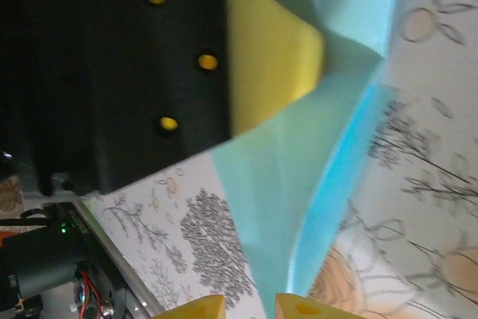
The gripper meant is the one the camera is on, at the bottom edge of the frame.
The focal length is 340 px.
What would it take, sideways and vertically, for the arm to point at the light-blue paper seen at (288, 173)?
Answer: About 0.6 inches to the right and 0.9 inches up.
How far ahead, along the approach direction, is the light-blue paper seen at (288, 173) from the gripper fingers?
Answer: Roughly 1.7 inches ahead of the tips.
